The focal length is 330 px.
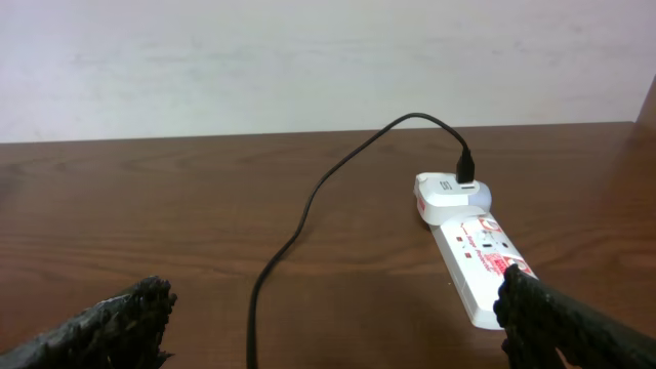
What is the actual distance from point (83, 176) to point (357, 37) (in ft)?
1.575

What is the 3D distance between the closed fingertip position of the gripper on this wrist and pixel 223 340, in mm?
207

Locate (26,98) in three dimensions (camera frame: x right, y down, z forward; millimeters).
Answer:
(-528, -148, 582)

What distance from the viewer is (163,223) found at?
1.305 feet

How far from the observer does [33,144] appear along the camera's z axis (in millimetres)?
629

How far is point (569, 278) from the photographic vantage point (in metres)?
0.302

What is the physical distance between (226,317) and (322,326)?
0.083 metres

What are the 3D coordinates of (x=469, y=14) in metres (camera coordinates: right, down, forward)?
(0.226, -0.262, 0.514)

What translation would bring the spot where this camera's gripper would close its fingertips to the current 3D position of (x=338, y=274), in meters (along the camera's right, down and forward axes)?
(0.013, 0.052, 0.223)

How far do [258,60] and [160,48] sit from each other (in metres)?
0.160

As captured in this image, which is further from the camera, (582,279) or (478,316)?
(582,279)

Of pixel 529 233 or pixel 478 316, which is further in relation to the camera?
pixel 529 233

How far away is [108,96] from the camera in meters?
0.581

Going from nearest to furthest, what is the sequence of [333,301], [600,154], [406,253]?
[333,301] → [406,253] → [600,154]

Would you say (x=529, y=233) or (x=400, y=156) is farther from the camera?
(x=400, y=156)

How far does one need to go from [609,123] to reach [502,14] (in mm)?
298

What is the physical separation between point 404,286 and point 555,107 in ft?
1.657

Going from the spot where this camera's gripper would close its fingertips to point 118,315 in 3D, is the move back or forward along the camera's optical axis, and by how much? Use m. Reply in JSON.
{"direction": "back", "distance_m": 0.021}

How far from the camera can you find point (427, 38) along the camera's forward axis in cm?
53.2

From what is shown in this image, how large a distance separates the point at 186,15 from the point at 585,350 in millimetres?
600

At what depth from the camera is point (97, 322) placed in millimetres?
69

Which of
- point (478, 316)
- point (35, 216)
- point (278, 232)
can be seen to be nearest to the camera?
point (478, 316)

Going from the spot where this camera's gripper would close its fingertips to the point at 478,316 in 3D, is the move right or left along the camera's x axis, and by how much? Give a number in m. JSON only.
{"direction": "right", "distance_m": 0.120}

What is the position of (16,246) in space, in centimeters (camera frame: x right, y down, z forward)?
(-35.1, 7.2, 37.5)

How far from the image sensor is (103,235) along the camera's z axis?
1.260ft

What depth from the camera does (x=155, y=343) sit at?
8.5cm

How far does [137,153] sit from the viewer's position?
0.573 m
